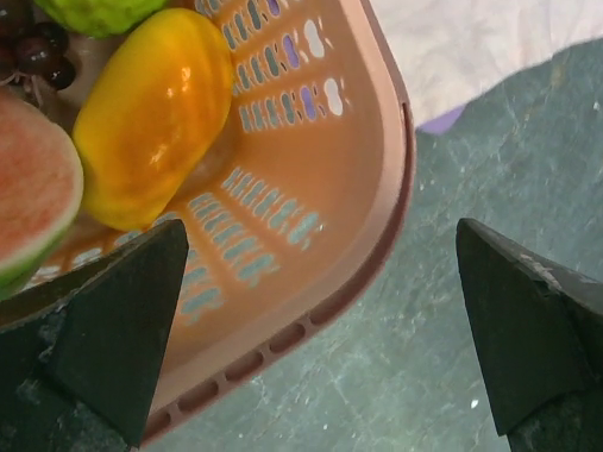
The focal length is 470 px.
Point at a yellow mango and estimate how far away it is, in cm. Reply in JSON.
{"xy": [154, 113], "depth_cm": 19.9}
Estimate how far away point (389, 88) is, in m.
0.144
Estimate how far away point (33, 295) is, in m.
0.087
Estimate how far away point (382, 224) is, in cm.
14.4
